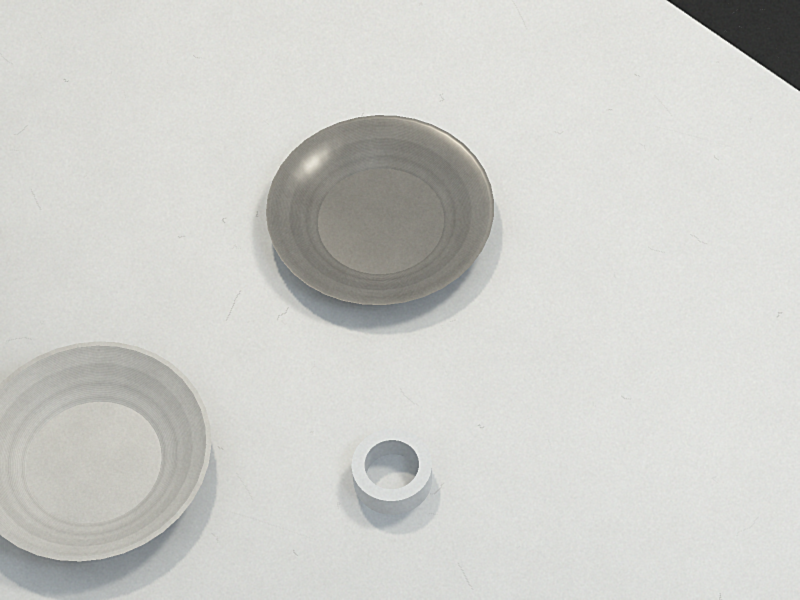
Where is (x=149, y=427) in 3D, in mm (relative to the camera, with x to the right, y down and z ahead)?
(-151, 77, 1154)

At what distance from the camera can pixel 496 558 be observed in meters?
1.108

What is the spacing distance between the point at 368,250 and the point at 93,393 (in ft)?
0.639

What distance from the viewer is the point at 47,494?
1.133 m

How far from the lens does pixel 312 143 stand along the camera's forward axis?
4.071 ft

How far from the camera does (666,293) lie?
1.196 metres

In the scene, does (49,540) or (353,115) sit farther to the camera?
(353,115)

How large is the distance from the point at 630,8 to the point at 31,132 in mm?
415

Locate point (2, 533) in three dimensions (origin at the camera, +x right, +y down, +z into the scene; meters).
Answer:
(-0.228, 0.134, 1.101)

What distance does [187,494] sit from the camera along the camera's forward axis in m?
1.111

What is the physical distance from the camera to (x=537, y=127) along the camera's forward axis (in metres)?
1.265

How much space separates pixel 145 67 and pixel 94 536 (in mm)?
351

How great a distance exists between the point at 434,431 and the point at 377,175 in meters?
0.188

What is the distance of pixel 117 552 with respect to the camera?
1092 mm

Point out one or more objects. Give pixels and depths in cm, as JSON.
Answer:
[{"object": "plate", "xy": [98, 450], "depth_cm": 114.7}]

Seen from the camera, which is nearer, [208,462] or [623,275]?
[208,462]

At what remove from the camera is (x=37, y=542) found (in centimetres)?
110.1

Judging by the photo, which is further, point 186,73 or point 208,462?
point 186,73
